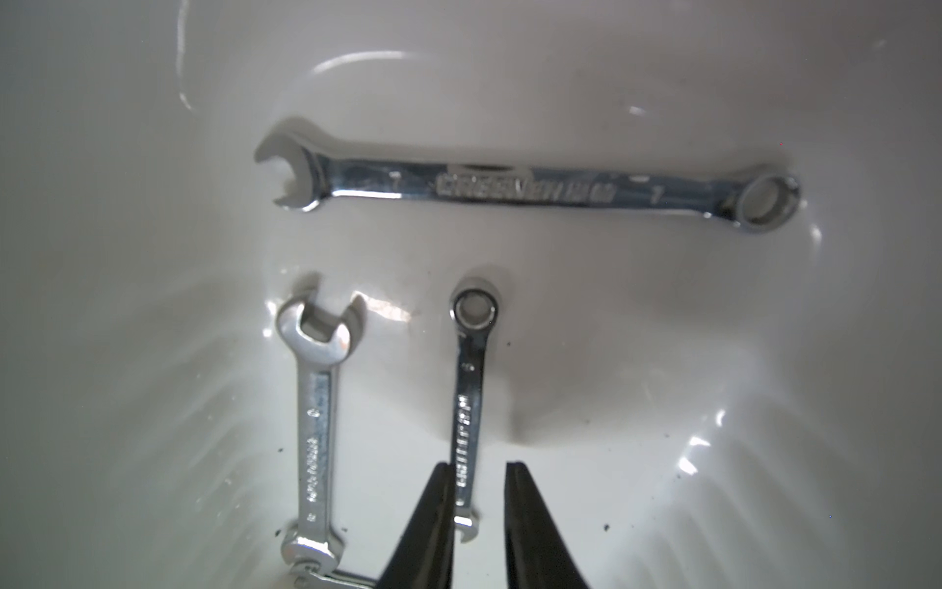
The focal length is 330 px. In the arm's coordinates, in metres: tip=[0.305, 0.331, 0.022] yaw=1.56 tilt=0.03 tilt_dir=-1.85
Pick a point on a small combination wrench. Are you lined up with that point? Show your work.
Small combination wrench: pixel (469, 387)
Where the gripper would land: (473, 449)
Offset right in the image ≈ -0.001 m
Offset up in the image ≈ 0.022 m
Image right, in the arm's axes = (cos(yaw), sin(yaw)) = (cos(1.56), sin(1.56)) = (0.011, 1.000)
Image up, in the arm's axes = (-sin(yaw), cos(yaw)) = (-1.000, 0.011)
Move = offset right × image right + offset up × image up = -0.001 × (0.011, 1.000) + 0.022 × (-1.000, 0.011) = (-0.022, -0.001) m
Target = tip + move = (0.305, 0.331) + (-0.022, -0.001) = (0.283, 0.330) m
Distance to move = √((-0.022)² + (-0.001)²) = 0.022 m
Lined up (within 0.02 m)? 0.022 ≥ 0.02, so no
